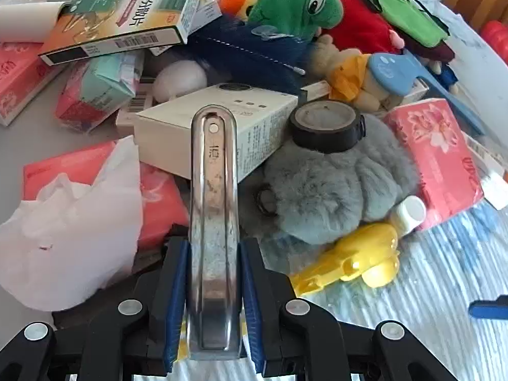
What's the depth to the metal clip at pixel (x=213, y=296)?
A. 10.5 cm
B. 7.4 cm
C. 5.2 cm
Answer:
A
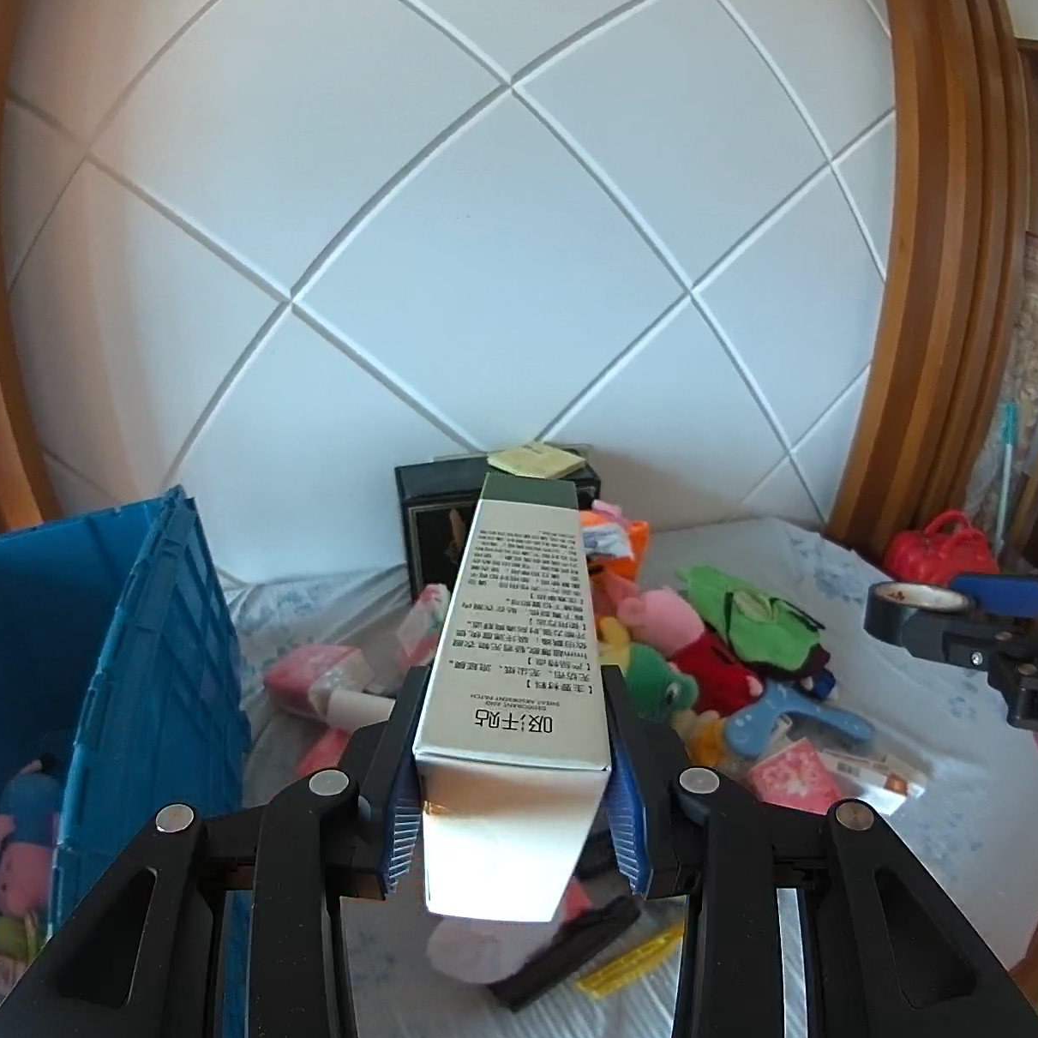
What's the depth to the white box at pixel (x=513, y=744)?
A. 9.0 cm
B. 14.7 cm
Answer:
A
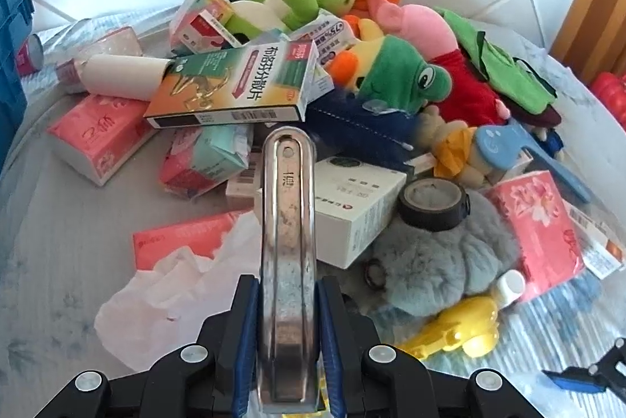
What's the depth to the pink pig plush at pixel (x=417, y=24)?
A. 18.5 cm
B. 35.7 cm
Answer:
B
